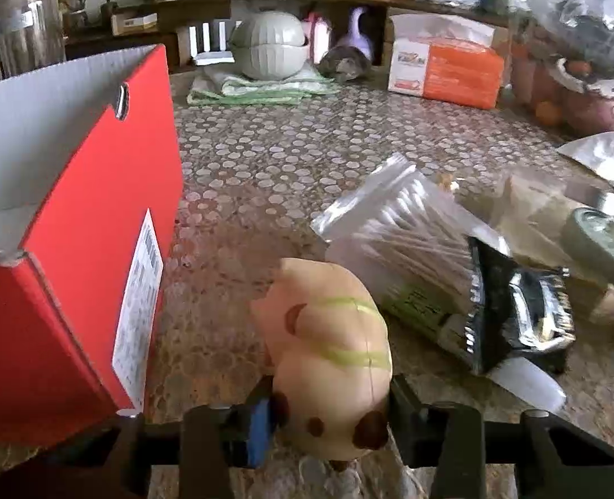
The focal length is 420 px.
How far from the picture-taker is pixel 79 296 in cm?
11.5

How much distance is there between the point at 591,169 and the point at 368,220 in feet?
1.018

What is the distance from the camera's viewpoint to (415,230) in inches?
8.24

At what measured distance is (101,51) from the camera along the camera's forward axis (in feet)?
5.412

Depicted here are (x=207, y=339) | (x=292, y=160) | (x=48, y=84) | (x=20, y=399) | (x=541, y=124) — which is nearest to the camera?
(x=20, y=399)

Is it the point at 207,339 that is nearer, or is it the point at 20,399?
the point at 20,399

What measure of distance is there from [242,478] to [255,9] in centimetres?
193.8

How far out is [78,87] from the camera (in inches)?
9.61

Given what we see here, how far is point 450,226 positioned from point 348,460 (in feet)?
0.428

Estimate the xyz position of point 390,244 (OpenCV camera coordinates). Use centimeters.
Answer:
(4.1, -0.3, 20.7)

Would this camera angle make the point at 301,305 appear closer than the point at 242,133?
Yes

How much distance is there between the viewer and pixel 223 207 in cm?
28.6

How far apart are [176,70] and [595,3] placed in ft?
5.630

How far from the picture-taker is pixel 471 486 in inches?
2.39

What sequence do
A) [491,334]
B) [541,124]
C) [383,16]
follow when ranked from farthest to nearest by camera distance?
[383,16]
[541,124]
[491,334]

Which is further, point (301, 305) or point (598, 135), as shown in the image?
point (598, 135)

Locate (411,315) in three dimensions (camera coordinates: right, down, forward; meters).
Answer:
(0.050, 0.031, 0.197)

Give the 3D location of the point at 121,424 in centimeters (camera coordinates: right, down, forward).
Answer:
(-4.4, 4.0, 8.6)

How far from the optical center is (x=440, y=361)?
188 mm

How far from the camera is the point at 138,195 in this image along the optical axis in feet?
0.624

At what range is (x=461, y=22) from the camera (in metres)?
0.423

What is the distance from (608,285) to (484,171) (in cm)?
17.0

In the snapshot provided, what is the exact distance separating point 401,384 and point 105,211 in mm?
121
